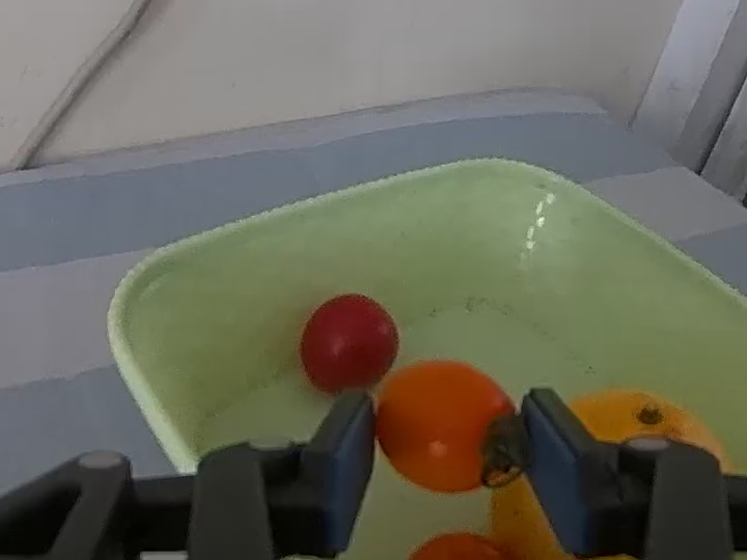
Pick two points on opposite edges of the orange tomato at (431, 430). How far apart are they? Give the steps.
Real size ≈ 2.5 cm
Edge pixels: (411, 482), (460, 362)
Apparent size = √((460 - 411)² + (482 - 362)²) = 130 px
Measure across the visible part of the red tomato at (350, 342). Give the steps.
Real size ≈ 3.0 cm
Edge pixels: (298, 353), (398, 332)
Apparent size = √((398 - 298)² + (353 - 332)²) = 102 px
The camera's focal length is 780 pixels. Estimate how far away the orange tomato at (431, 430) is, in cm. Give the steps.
Depth = focal length · real size / apparent size = 780 · 2.5 / 130 = 15.0 cm
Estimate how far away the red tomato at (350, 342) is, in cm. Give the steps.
Depth = focal length · real size / apparent size = 780 · 3.0 / 102 = 22.9 cm
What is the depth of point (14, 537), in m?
0.07
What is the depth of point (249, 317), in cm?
21.5
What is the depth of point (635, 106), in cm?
55.2
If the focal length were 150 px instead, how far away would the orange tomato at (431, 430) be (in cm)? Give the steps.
Depth = focal length · real size / apparent size = 150 · 2.5 / 130 = 2.9 cm
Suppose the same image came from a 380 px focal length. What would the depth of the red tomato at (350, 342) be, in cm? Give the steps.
Depth = focal length · real size / apparent size = 380 · 3.0 / 102 = 11.2 cm
